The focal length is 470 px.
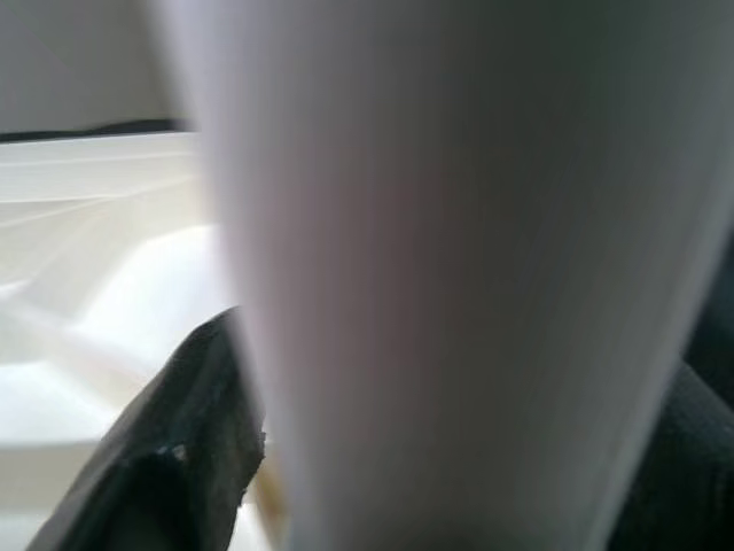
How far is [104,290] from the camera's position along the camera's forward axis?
21.0 cm

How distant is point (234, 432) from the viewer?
6.8cm

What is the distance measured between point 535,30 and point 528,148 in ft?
0.04

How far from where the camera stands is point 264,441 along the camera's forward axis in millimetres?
75

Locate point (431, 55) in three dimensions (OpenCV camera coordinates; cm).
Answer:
(0.7, -2.2, 4.7)

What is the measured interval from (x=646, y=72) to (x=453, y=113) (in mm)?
23

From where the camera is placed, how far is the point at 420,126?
49 millimetres

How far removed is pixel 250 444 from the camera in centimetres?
7.2

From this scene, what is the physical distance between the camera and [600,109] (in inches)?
1.96

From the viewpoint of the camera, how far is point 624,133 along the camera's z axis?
5.3 cm

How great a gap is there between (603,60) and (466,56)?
1.5 centimetres

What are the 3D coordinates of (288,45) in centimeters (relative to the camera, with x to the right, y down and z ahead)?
(-1.0, -2.8, 5.7)

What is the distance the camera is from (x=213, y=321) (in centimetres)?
7.7

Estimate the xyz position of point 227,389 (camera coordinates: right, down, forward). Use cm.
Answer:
(-2.0, 1.7, 6.6)

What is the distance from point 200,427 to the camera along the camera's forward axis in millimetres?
61
